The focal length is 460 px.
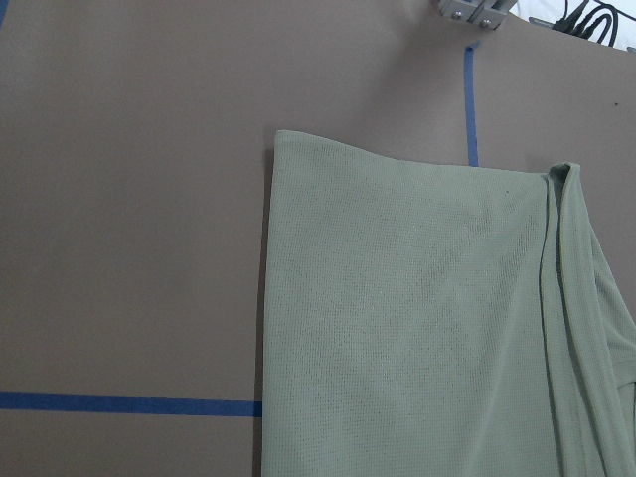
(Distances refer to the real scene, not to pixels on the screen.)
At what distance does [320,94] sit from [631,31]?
1.937 feet

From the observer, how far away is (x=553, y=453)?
35.8 cm

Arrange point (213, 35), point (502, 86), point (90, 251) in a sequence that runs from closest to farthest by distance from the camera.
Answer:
1. point (90, 251)
2. point (213, 35)
3. point (502, 86)

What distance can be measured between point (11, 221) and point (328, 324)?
0.730ft

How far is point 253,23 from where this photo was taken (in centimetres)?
39.7

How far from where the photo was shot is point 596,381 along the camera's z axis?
382 millimetres

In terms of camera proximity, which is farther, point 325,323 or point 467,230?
point 467,230

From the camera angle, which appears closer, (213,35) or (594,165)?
(213,35)

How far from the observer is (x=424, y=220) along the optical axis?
1.268 feet

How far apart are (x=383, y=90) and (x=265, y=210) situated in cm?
16.2

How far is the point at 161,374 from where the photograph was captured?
299 mm

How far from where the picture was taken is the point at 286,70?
1.291 ft

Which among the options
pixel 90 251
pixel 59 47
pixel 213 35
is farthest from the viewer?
pixel 213 35

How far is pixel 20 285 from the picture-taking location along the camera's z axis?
0.291m

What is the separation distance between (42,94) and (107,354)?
0.625 feet

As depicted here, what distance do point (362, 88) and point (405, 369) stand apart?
24.1 centimetres

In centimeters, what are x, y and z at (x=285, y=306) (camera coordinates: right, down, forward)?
(-2.3, 4.7, 33.1)

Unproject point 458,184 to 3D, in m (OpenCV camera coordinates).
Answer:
(0.123, -0.050, 0.406)

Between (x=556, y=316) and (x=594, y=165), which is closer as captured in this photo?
(x=556, y=316)

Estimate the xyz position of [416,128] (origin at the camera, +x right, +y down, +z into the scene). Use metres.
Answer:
(0.088, -0.101, 0.416)

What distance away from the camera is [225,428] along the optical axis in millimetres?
300

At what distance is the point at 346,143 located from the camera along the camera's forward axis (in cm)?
39.0

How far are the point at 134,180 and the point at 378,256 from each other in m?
0.190
